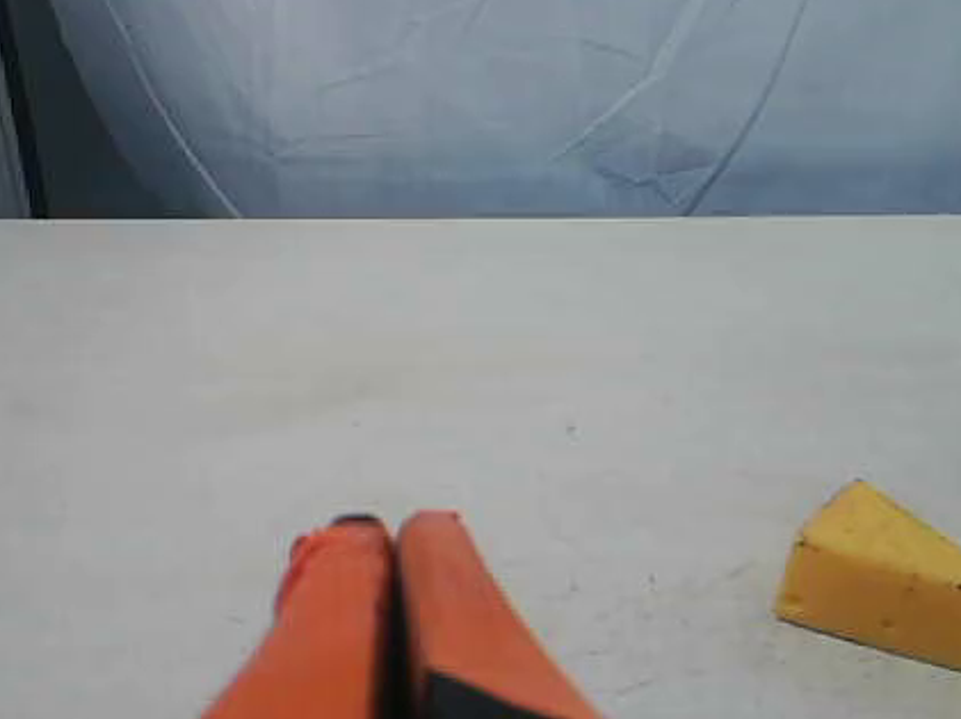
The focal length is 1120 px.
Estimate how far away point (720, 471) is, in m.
0.453
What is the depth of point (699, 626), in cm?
37.8
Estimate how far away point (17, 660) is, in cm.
36.6
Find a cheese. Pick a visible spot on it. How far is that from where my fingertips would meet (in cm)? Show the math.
Where the fingertips would meet: pixel (395, 601), depth ≈ 12.0 cm
Cheese: pixel (898, 578), depth ≈ 35.6 cm
Forward = object depth - fingertip depth = 35.6 - 12.0 = 23.6 cm
Right of the fingertips ≈ 16.1 cm
Down from the fingertips ≈ 5.5 cm
Total distance = sqrt(forward^2 + right^2 + down^2) = sqrt(23.6^2 + 16.1^2 + 5.5^2) = 29.1 cm
